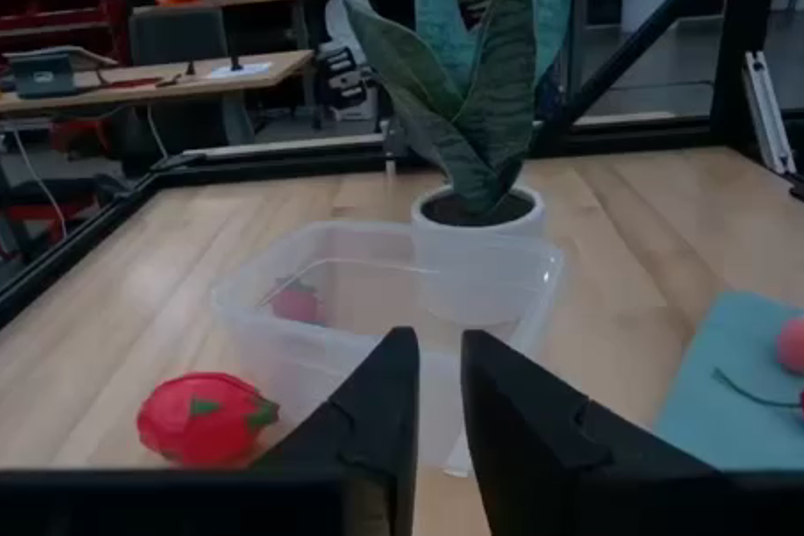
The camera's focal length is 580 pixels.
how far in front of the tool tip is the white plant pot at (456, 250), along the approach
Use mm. The white plant pot at (456, 250) is 255mm ahead.
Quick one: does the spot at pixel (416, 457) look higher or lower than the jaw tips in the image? The spot at pixel (416, 457) is lower in the image.
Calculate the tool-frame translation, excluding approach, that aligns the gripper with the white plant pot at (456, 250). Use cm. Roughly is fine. It's 3cm to the right and 6cm down.
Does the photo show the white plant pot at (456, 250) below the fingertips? No.
